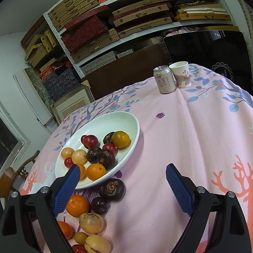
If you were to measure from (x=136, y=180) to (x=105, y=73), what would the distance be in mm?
1128

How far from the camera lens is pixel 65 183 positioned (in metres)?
0.08

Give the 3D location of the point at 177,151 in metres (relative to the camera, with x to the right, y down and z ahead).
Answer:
(0.094, 0.046, 0.205)

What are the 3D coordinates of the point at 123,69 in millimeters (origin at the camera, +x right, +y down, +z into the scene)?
(-25, -551, 1067)

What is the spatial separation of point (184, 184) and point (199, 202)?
0.071 ft

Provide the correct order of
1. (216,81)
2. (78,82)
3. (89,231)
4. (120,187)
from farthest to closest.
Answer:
(78,82), (216,81), (120,187), (89,231)

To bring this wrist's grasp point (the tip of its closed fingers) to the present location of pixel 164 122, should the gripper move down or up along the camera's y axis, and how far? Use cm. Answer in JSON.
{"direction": "up", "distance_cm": 5.4}

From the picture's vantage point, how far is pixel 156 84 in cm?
48.9

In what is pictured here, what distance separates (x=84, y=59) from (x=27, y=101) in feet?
2.83

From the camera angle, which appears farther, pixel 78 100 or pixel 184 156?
pixel 78 100

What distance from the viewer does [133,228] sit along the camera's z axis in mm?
129

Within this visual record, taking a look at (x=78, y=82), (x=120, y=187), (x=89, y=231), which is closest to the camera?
(x=89, y=231)

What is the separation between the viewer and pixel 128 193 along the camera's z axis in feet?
0.60

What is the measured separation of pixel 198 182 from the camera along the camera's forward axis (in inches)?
5.42

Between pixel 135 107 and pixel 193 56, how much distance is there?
34.41 inches

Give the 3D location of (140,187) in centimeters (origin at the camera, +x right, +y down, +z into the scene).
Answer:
(2.4, 10.3, 18.4)

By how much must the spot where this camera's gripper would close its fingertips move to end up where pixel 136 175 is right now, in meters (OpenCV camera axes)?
(0.021, 0.046, 0.079)

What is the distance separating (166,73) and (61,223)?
47.9 cm

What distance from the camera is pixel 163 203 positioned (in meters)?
0.14

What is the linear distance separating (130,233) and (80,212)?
95mm

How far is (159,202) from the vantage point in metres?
0.15

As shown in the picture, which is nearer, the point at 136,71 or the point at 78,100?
the point at 136,71

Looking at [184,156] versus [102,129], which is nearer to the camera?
[184,156]

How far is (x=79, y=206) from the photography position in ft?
0.54

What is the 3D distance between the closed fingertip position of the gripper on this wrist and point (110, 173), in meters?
0.07

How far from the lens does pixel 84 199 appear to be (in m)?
0.18

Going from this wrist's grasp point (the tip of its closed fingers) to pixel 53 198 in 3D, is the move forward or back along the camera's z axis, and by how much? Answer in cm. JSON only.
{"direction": "back", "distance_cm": 6.8}
